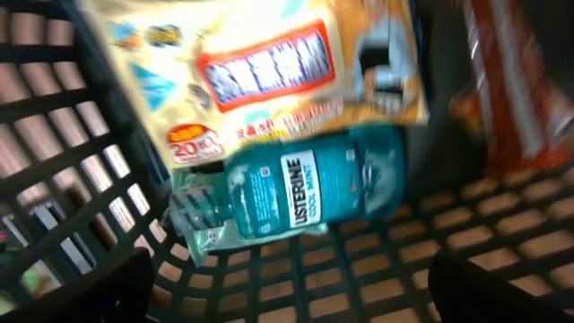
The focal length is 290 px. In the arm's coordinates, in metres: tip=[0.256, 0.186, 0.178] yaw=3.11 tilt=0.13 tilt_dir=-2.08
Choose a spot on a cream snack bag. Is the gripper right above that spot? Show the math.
Cream snack bag: pixel (268, 73)
Going straight down, the gripper lands at: (277, 153)
Offset right in the picture ≈ -0.006 m
Offset up in the picture ≈ 0.055 m
Picture right, in the arm's axes = (cos(yaw), sin(yaw)) = (cos(3.11), sin(3.11)) = (-1.000, 0.032)
Picture up, in the arm's axes = (-sin(yaw), cos(yaw)) = (-0.032, -1.000)
Move = offset right × picture right + offset up × picture up = -0.006 × (-1.000, 0.032) + 0.055 × (-0.032, -1.000) = (0.004, -0.055) m
New position = tip + move = (0.256, 0.186) + (0.004, -0.055) = (0.260, 0.131) m
Distance to move = √(0.004² + (-0.055)²) = 0.055 m
Lined up (within 0.02 m)? 0.055 ≥ 0.02, so no
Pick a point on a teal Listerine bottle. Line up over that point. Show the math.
Teal Listerine bottle: pixel (305, 187)
Going straight down, the gripper lands at: (277, 153)
Offset right in the picture ≈ 0.020 m
Offset up in the picture ≈ -0.024 m
Picture right, in the arm's axes = (cos(yaw), sin(yaw)) = (cos(3.11), sin(3.11)) = (-1.000, 0.032)
Picture up, in the arm's axes = (-sin(yaw), cos(yaw)) = (-0.032, -1.000)
Move = offset right × picture right + offset up × picture up = 0.020 × (-1.000, 0.032) + (-0.024) × (-0.032, -1.000) = (-0.019, 0.025) m
New position = tip + move = (0.256, 0.186) + (-0.019, 0.025) = (0.237, 0.211) m
Distance to move = √((-0.019)² + 0.025²) = 0.031 m
Lined up before the move (within 0.02 m)? 0.031 ≥ 0.02, so no
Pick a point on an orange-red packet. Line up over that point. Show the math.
Orange-red packet: pixel (511, 99)
Going straight down, the gripper lands at: (277, 153)
Offset right in the picture ≈ 0.176 m
Offset up in the picture ≈ 0.038 m
Picture right, in the arm's axes = (cos(yaw), sin(yaw)) = (cos(3.11), sin(3.11)) = (-1.000, 0.032)
Picture up, in the arm's axes = (-sin(yaw), cos(yaw)) = (-0.032, -1.000)
Move = offset right × picture right + offset up × picture up = 0.176 × (-1.000, 0.032) + 0.038 × (-0.032, -1.000) = (-0.177, -0.032) m
New position = tip + move = (0.256, 0.186) + (-0.177, -0.032) = (0.079, 0.154) m
Distance to move = √((-0.177)² + (-0.032)²) = 0.180 m
Lined up before the move (within 0.02 m)? 0.180 ≥ 0.02, so no
